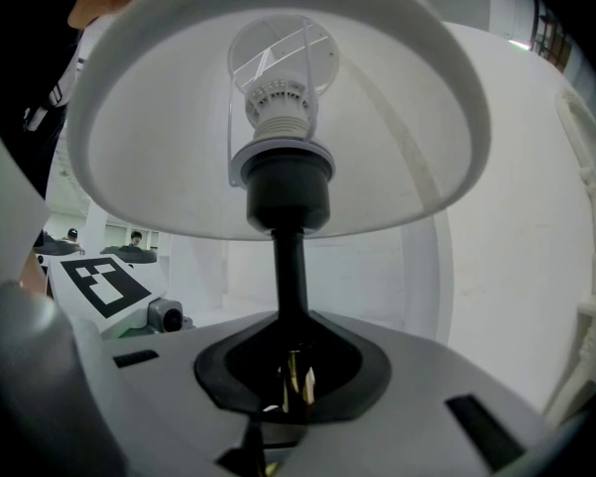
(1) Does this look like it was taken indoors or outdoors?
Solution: Indoors, in a bright room
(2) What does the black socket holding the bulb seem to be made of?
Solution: It seems to be made of black plastic.
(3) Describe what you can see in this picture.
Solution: A wide-angle view shows a lamp with a broad pale shade, a bulb under it and a black stem and base. To the left there is a white panel with a black and white square marker on it, and people can be seen in the background. The surroundings are mostly white and grey.
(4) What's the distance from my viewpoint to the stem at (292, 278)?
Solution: 9.3 centimeters or so.
